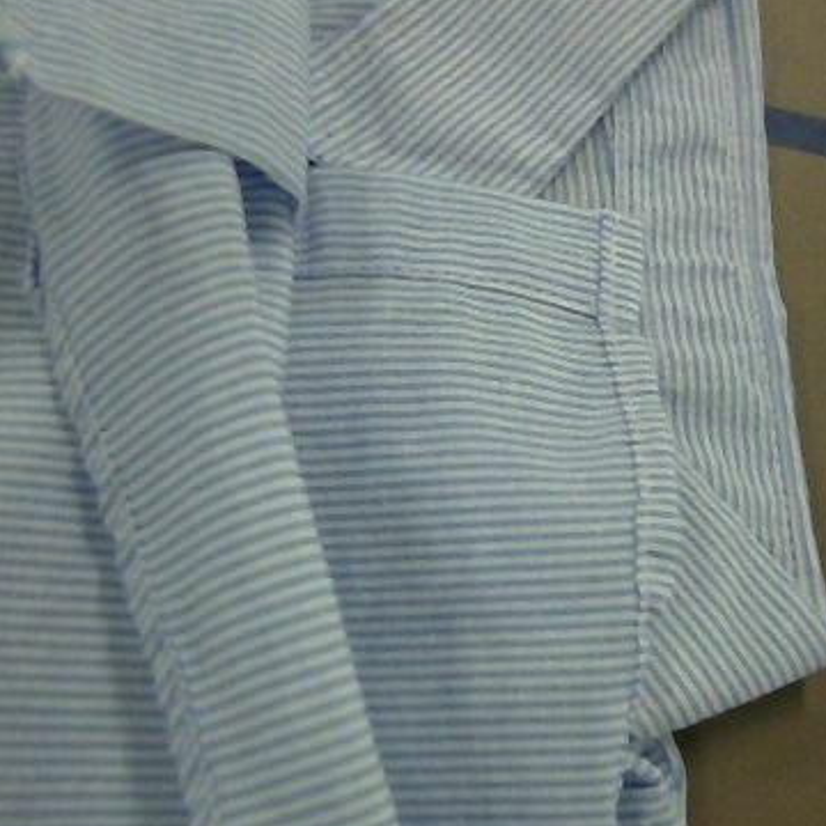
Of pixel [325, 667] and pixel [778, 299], pixel [778, 299] is lower.
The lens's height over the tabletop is 190mm.
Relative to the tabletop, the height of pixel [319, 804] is 20mm.
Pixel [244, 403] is 22mm above the tabletop.
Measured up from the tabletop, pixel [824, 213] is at 0mm.
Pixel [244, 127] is 21mm above the tabletop.
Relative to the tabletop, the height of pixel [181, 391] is 19mm.
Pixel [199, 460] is 19mm above the tabletop.
